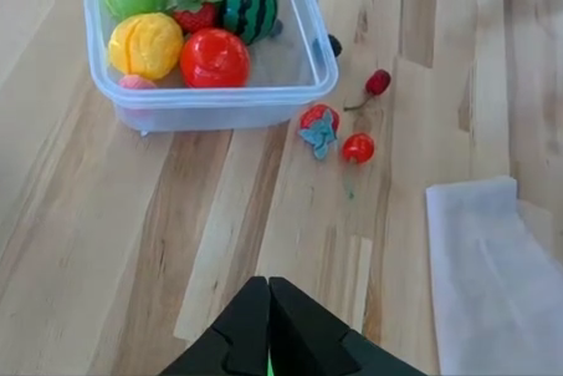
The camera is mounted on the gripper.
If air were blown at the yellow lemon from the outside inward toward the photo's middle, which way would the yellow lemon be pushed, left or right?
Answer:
right
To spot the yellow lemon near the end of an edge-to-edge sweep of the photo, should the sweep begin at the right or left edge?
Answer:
right
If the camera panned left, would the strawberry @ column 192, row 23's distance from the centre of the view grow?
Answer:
no
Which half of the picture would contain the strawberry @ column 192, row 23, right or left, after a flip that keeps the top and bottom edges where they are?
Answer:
right
